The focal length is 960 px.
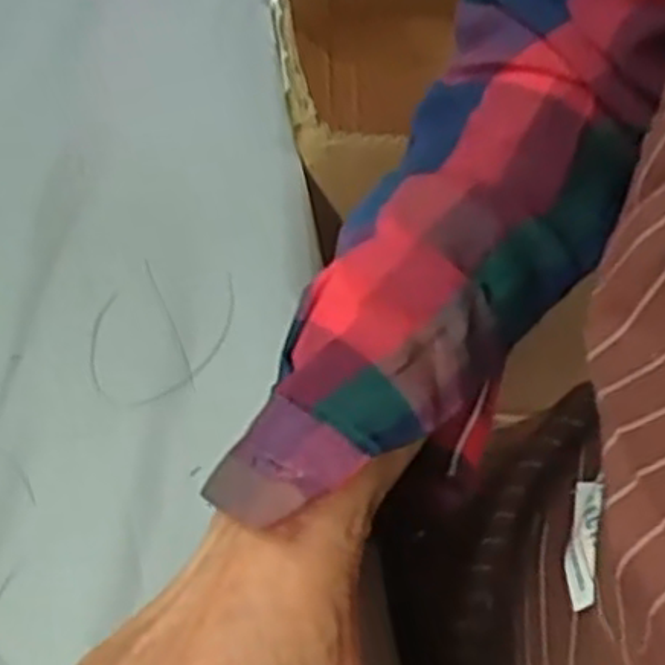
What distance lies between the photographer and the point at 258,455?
0.936 ft

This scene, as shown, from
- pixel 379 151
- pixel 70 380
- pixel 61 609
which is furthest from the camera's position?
pixel 379 151

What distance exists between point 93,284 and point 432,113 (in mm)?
186

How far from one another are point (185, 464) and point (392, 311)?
12.9 cm

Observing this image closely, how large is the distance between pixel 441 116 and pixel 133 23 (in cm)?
33.4

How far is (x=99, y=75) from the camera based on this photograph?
583mm

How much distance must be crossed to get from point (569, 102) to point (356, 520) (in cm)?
15.2

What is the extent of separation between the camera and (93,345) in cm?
42.1

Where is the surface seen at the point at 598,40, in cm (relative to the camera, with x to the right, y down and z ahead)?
(8.1, -8.9, 30.5)

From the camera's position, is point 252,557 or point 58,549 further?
point 58,549

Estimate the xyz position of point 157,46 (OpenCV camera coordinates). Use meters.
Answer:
(-0.109, -0.177, 0.604)

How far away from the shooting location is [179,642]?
0.857 feet

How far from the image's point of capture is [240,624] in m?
0.26

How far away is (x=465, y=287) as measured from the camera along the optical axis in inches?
11.90

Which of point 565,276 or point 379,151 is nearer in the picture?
point 565,276

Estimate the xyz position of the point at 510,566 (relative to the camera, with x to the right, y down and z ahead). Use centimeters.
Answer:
(7.4, 9.8, 39.7)

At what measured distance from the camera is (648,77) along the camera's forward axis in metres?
0.30

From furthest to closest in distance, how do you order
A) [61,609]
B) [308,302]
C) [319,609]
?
[61,609]
[308,302]
[319,609]

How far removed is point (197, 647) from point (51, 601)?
0.366ft

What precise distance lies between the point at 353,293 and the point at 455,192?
1.83 inches

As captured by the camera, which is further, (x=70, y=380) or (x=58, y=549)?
(x=70, y=380)

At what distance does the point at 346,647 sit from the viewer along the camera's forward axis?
0.27m

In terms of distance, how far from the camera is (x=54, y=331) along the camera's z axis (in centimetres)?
42.3
